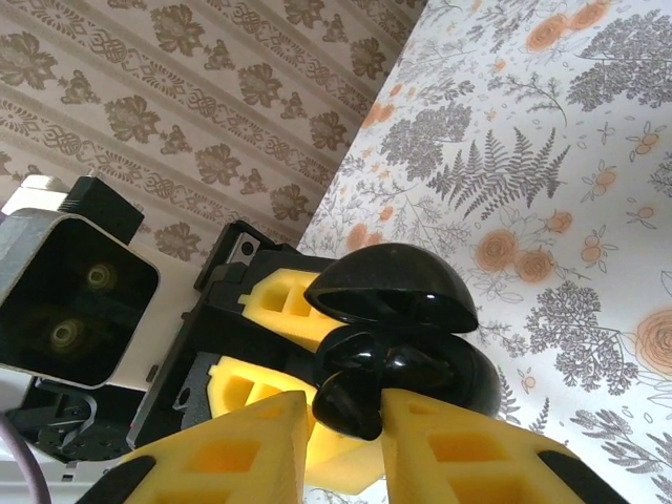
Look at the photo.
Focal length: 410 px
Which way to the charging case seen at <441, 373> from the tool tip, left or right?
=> Right.
